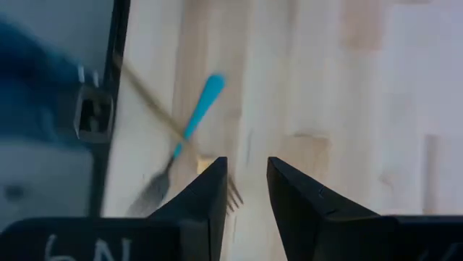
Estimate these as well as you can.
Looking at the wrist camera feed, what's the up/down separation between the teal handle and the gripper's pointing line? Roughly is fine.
1 centimetre up
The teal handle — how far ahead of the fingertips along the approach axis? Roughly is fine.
about 15 centimetres
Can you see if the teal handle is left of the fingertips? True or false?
true
